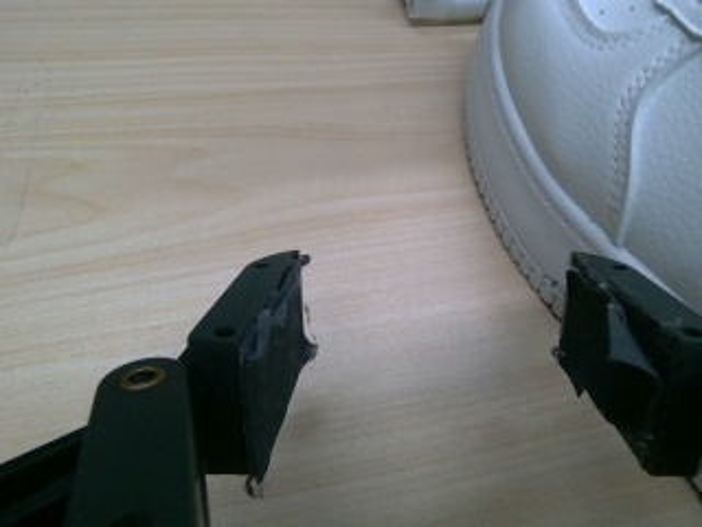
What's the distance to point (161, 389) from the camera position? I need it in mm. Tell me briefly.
Point (161, 389) lies at roughly 64 mm from the camera.
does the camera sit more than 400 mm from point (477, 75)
no
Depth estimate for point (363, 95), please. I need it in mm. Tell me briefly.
The photo places point (363, 95) at a depth of 187 mm.
